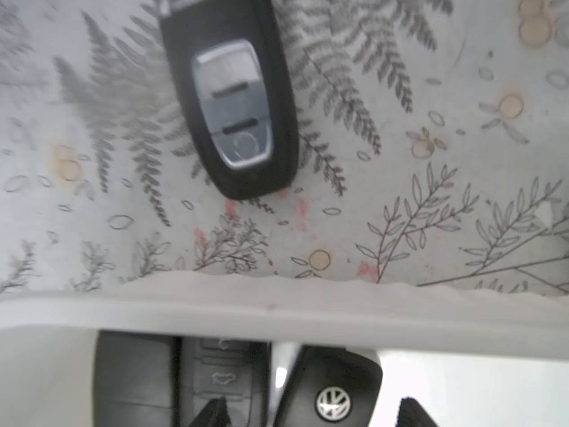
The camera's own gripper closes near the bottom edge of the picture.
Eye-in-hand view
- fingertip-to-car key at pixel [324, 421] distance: 2 centimeters
